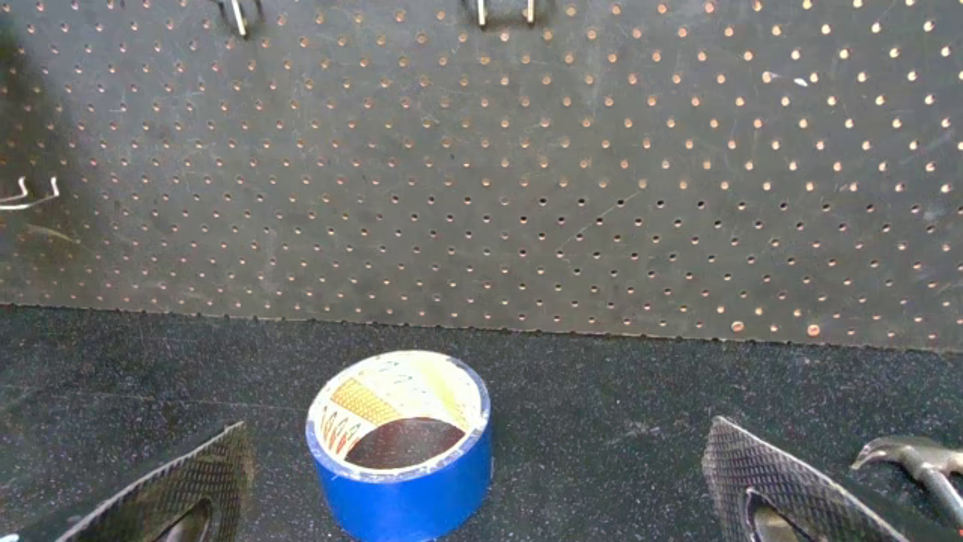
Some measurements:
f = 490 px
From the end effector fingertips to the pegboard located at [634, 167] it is 258 millimetres.
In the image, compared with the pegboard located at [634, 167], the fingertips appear lower.
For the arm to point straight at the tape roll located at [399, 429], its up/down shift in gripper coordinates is 150 millimetres down.
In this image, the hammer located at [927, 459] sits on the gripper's right.
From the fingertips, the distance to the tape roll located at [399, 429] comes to 214 millimetres.
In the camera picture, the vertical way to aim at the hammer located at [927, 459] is down.
